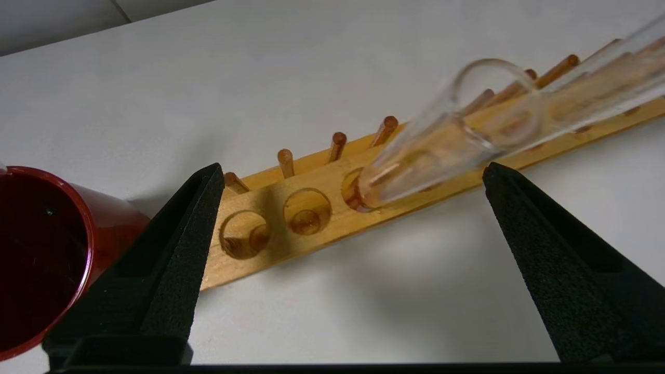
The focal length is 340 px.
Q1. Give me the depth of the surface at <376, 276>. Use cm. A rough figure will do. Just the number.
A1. 24

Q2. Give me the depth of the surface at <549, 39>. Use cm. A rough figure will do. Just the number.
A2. 28

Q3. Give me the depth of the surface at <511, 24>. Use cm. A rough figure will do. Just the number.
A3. 28

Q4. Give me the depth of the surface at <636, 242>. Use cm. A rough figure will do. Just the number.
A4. 25

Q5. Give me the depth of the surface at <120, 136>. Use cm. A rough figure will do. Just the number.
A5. 25

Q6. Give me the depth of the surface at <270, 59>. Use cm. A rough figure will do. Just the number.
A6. 27

